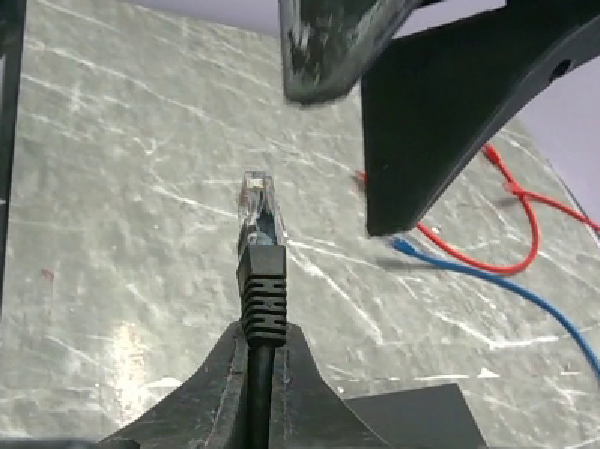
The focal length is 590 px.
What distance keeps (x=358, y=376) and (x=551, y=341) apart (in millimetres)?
248

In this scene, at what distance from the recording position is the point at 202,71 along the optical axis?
2.273 feet

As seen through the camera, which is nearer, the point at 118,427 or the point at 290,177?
the point at 118,427

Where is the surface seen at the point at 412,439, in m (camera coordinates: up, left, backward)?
(-0.163, -0.085, -0.440)

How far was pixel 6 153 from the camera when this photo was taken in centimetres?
50.4

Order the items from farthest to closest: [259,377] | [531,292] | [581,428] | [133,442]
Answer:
1. [531,292]
2. [581,428]
3. [259,377]
4. [133,442]

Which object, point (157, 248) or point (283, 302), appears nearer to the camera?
point (283, 302)

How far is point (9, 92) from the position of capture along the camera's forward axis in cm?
55.3

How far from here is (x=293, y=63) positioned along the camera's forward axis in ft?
0.428

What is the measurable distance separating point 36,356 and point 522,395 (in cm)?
42.6

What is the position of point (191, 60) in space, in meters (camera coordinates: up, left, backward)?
(0.190, 0.126, -0.699)

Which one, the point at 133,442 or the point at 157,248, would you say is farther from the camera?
the point at 157,248

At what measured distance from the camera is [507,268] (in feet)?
2.209

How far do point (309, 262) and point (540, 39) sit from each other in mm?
390

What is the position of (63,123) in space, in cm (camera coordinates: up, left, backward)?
(9.4, 22.1, -55.4)

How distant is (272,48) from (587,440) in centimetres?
58.2

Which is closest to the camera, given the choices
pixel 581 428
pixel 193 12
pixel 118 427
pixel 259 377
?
pixel 259 377

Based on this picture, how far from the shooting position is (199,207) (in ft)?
1.801

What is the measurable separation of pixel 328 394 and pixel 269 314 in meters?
0.034

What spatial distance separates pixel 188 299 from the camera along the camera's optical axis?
47.7 cm

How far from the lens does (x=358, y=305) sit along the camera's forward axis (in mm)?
546

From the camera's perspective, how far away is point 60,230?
474mm

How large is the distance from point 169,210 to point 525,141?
1.952 feet
